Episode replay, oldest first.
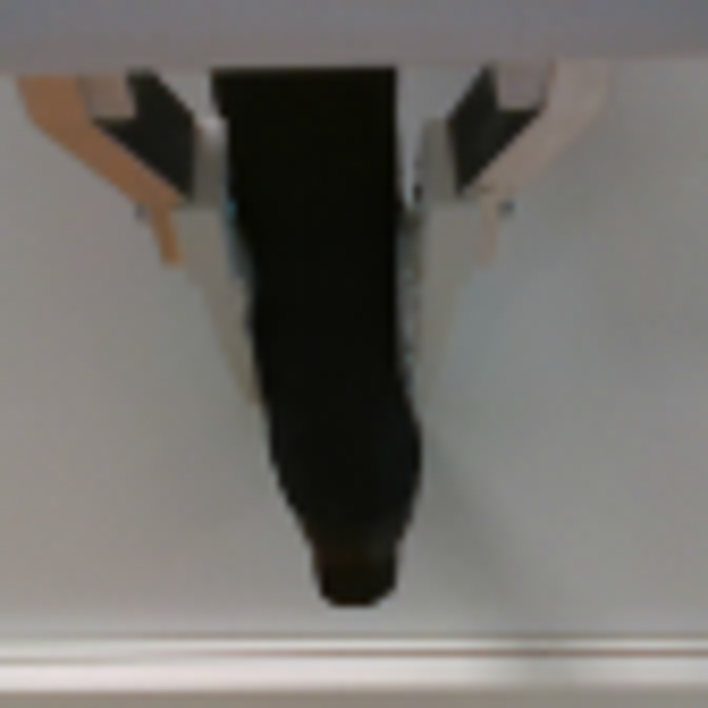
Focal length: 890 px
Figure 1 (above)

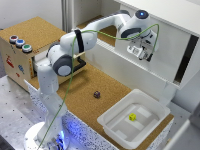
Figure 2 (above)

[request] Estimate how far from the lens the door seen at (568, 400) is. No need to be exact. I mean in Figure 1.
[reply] About 398 mm.
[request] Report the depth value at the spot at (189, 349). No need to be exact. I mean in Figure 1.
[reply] About 377 mm.
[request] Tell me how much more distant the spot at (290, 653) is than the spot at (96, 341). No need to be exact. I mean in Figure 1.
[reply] About 77 mm.
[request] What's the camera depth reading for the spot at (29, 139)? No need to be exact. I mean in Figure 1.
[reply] About 333 mm.
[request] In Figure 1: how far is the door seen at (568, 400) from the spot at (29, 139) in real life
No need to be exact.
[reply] About 248 mm.
